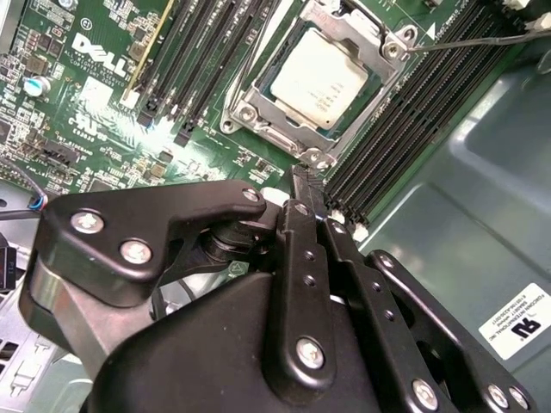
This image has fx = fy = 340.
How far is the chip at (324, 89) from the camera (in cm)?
18.5
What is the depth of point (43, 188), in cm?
19.7
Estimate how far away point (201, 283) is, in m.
0.26
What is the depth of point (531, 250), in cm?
14.3
